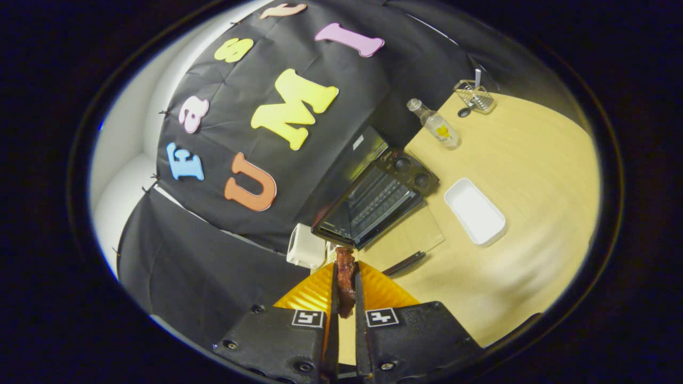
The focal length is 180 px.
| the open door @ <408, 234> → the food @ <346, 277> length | 14.6 in. |
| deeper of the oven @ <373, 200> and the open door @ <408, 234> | The oven. |
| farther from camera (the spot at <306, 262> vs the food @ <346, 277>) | The spot at <306, 262>. |
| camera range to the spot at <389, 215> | 18.8 in. |
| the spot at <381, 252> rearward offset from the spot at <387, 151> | 5.7 in. |
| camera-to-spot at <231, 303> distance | 25.7 in. |
